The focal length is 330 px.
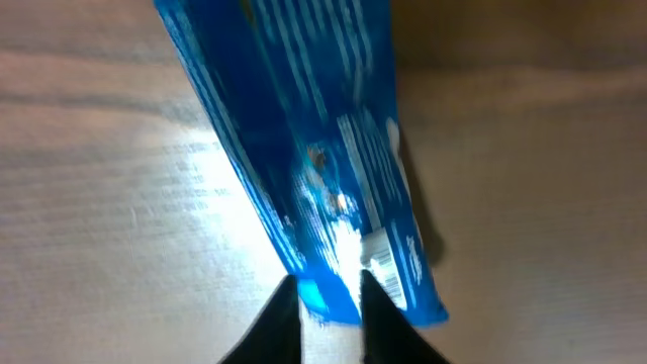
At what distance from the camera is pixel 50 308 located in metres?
0.144

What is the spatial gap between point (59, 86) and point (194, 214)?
0.059 metres

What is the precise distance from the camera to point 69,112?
103 mm

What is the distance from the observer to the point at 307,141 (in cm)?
9.1

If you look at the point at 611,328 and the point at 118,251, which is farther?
the point at 611,328

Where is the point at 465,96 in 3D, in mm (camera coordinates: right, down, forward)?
(49, -29, 111)

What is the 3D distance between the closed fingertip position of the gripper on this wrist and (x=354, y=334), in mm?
91

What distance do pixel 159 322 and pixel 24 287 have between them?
0.182 ft

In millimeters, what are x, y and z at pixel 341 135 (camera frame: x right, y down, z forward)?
(6, -12, 91)

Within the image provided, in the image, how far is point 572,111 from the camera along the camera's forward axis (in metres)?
0.117

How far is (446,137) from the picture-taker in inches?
4.66

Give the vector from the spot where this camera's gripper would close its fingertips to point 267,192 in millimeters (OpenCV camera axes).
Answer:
(-16, -31, 2)

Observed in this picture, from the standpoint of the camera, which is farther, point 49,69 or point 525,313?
point 525,313

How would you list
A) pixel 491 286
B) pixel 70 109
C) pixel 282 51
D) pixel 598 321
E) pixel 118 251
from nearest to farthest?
pixel 282 51
pixel 70 109
pixel 118 251
pixel 491 286
pixel 598 321

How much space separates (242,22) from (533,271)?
16.9 cm

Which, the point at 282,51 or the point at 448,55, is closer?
the point at 282,51

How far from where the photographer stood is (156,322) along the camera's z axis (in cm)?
15.4

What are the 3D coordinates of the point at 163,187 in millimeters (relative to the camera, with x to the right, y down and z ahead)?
(-57, 3, 119)

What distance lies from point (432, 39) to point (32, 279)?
0.179 metres

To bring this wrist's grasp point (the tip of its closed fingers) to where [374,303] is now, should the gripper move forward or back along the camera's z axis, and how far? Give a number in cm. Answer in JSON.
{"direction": "back", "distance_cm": 2.1}

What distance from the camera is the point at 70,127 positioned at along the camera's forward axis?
10.5 cm

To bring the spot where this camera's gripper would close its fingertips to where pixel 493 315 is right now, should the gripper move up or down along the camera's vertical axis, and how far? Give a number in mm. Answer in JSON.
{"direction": "down", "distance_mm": 38}

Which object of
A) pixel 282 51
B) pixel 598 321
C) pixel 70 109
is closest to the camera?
pixel 282 51

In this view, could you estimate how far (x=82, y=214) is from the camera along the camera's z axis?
12.2 centimetres

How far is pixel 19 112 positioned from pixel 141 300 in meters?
0.089

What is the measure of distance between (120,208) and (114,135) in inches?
1.17

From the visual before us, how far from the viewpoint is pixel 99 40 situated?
9.3cm
